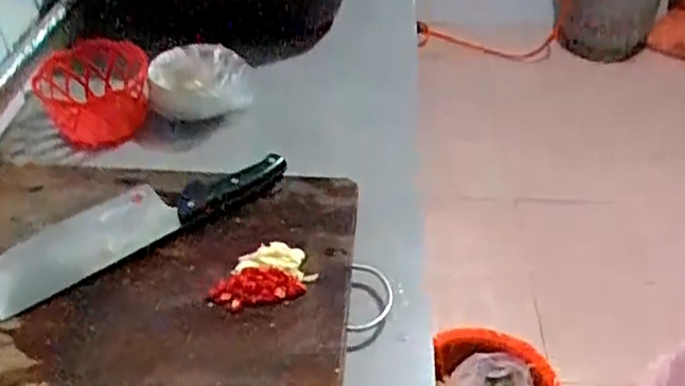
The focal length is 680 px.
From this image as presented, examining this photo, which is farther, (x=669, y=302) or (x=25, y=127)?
(x=669, y=302)

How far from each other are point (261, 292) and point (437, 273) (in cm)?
81.8

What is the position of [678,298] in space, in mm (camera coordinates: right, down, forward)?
(629, 198, 1282)

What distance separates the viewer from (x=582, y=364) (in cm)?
136.5

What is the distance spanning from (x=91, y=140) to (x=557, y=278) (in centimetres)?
84.6

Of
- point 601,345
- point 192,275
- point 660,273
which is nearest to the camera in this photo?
point 192,275

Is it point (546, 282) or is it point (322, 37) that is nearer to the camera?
point (322, 37)

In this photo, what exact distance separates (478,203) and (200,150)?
645mm

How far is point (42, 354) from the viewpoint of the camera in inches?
21.47

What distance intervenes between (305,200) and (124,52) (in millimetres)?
290

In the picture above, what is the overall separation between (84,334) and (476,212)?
0.836 metres

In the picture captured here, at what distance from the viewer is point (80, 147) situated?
0.759 m

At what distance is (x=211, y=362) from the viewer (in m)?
0.541

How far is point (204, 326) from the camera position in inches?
22.48

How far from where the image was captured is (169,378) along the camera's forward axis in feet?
1.745

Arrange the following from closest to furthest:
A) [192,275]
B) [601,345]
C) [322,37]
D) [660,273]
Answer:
[192,275]
[322,37]
[660,273]
[601,345]

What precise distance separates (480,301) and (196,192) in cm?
84.2

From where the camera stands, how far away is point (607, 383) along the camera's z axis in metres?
1.387

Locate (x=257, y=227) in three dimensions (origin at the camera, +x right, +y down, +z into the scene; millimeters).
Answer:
(-79, 32, 636)

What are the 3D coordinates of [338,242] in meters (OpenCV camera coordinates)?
(-0.003, 0.045, 0.629)

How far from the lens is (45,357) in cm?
54.4

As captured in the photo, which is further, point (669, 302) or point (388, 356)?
point (669, 302)

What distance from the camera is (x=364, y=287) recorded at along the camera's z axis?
2.033 feet
